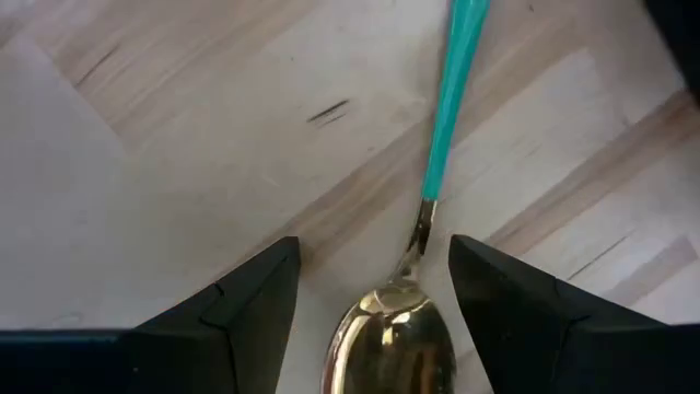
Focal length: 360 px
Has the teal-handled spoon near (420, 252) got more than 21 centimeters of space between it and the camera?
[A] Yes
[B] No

B

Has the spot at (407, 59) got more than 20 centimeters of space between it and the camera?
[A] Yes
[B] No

B

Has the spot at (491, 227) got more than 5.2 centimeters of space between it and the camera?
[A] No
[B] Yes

B

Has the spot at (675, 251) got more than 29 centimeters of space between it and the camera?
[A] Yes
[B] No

B

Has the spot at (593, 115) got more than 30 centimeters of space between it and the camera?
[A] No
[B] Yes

A

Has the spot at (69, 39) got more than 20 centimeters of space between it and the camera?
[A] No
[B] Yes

A

